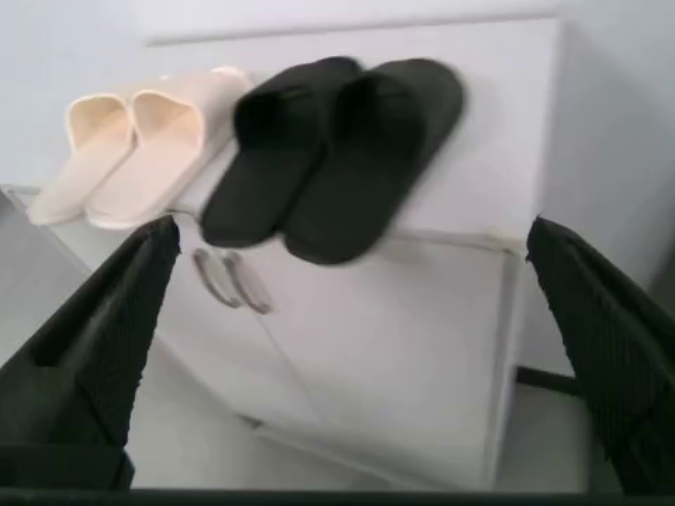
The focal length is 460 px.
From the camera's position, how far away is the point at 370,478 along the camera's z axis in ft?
2.972

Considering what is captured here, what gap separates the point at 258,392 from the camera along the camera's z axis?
2.456 ft

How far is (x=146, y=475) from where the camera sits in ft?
3.296

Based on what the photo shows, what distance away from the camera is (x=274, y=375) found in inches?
25.26

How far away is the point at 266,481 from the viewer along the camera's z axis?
0.944 metres

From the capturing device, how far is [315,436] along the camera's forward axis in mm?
827

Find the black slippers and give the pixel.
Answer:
[341, 141]
